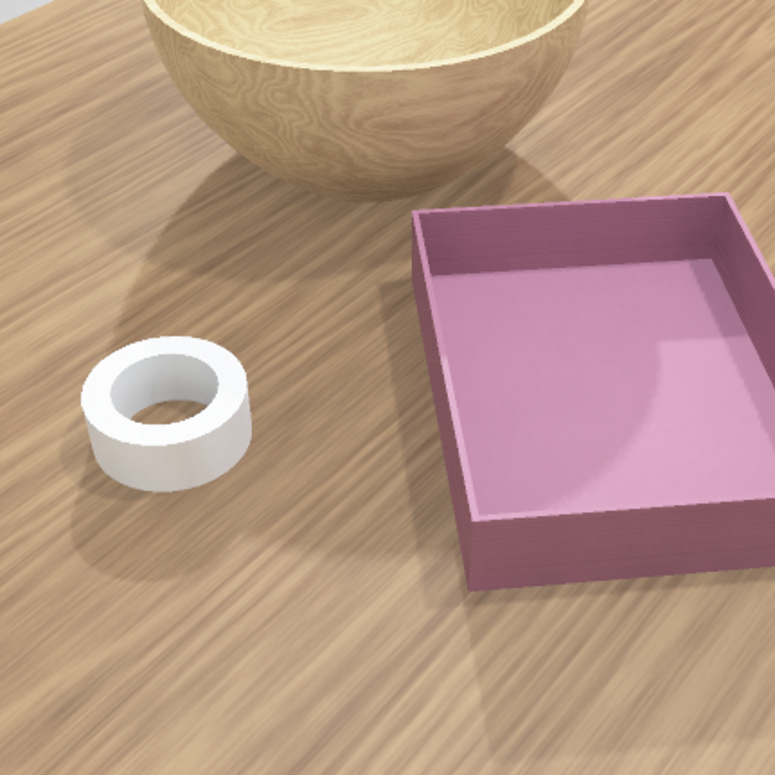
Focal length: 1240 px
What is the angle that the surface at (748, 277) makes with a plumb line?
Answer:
About 0°.
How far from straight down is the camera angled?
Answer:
About 48°.
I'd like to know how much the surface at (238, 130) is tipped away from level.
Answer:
About 65°.
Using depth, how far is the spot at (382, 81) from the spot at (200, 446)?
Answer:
About 5.2 inches.
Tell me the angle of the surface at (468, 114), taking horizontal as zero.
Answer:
About 75°.
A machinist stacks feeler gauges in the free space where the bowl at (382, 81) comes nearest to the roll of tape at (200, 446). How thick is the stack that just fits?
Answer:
About 3.2 inches.
